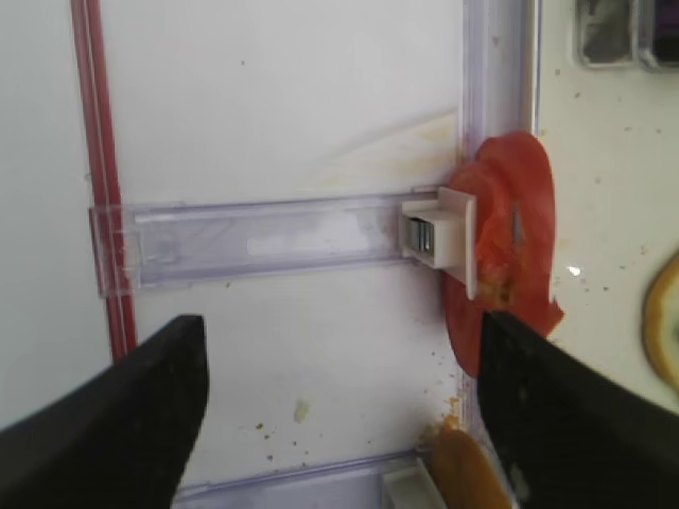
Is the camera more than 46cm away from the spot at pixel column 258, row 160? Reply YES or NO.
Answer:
NO
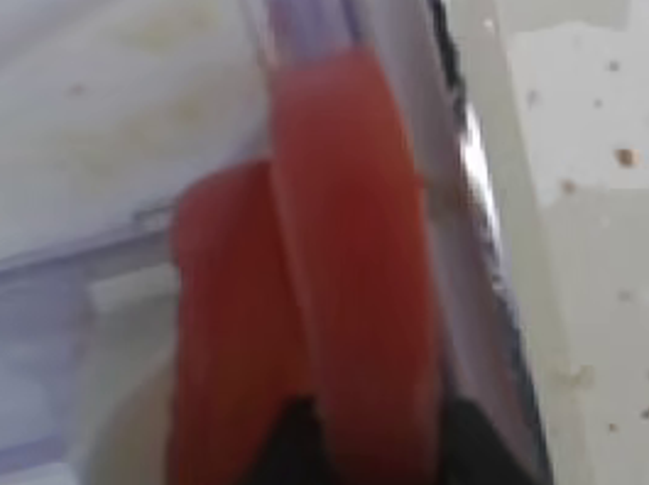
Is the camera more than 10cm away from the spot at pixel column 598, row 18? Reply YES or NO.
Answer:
YES
